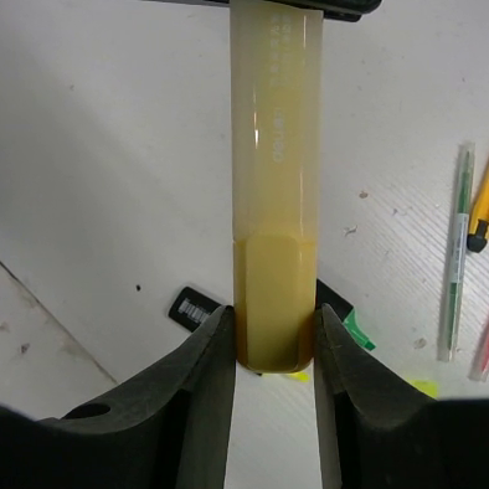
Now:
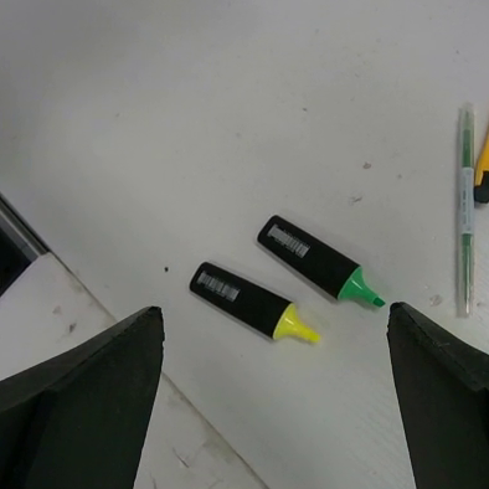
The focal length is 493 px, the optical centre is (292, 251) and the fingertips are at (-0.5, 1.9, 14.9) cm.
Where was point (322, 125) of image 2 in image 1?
[318, 141]
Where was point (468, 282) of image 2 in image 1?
[453, 331]
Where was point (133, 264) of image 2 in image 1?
[98, 279]
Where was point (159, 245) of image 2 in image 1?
[130, 259]
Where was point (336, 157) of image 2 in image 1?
[332, 180]
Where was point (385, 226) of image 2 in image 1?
[378, 264]
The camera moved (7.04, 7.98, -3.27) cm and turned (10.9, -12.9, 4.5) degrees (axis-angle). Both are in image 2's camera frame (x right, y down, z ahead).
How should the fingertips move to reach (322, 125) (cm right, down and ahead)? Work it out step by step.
Same point in image 1: (318, 141)
Lens distortion: small
Without the rotation = (318, 141) rotated by (-10.9, 12.9, -4.5) degrees = (425, 229)
Disparity in y = 229 - 125 = 104 px
Pixels from centre = 229 - 251 = -22 px
Depth = (focal length * move down - pixels from centre * move ahead) / disparity = (493 * 7.98 - (-22) * (-3.27)) / 104 = (3934.14 - 71.94) / 104 = 3862.2 / 104 = 37.1 cm
Right of the camera = (x - centre x) * depth / focal length = (322 - 292) * 37.1 / 493 = 2.3 cm
Down from the camera = (y - centre y) * depth / focal length = (125 - 251) * 37.1 / 493 = -9.5 cm
Offset = (right, down, depth) - fingertips = (2.3, -9.5, 37.1) - (-0.5, 1.9, 14.9) = (2.8, -11.4, 22.2) cm
Between the fingers? no
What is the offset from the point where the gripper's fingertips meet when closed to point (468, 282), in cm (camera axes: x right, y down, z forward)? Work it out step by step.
Same point in image 1: (453, 331)
Lens distortion: small
Without the rotation = (453, 331) rotated by (-10.9, 12.9, -4.5) degrees = (612, 427)
Disparity in y = 427 - 282 = 145 px
Pixels from centre = 427 - 251 = 176 px
Depth = (focal length * move down - pixels from centre * move ahead) / disparity = (493 * 7.98 - 176 * (-3.27)) / 145 = (3934.14 - (-575.52)) / 145 = 4509.66 / 145 = 31.1 cm
Right of the camera = (x - centre x) * depth / focal length = (468 - 292) * 31.1 / 493 = 11.1 cm
Down from the camera = (y - centre y) * depth / focal length = (282 - 251) * 31.1 / 493 = 2.0 cm
Offset = (right, down, depth) - fingertips = (11.1, 2.0, 31.1) - (-0.5, 1.9, 14.9) = (11.6, 0.1, 16.2) cm
Between the fingers? no
